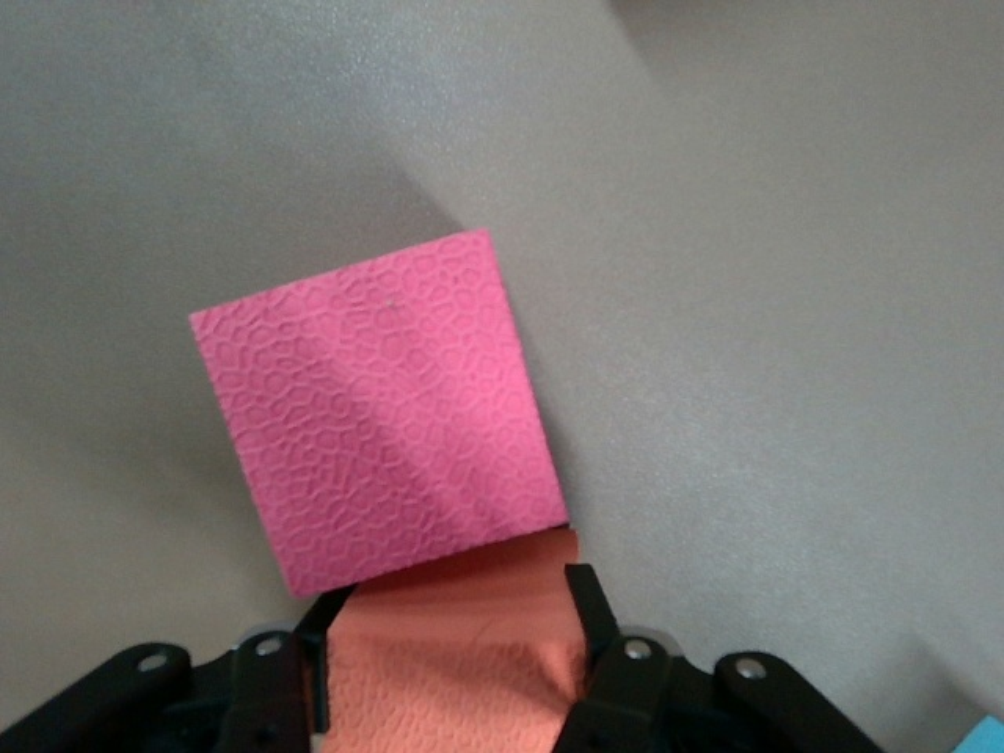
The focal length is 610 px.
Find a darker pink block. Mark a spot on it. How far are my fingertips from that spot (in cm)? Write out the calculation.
Where the fingertips would meet: at (468, 613), depth ≈ 16.4 cm
Darker pink block: at (381, 411), depth ≈ 11.6 cm
Forward = object depth - fingertip depth = 11.6 - 16.4 = -4.8 cm
Right of the fingertips ≈ -1.3 cm
Down from the fingertips ≈ -5.7 cm
Distance = sqrt(forward^2 + right^2 + down^2) = sqrt((-4.8)^2 + (-1.3)^2 + (-5.7)^2) = 7.6 cm
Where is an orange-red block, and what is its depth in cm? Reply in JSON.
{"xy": [455, 667], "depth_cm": 11.7}
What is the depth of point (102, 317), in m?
0.170
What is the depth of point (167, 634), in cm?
18.4
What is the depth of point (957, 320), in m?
0.178
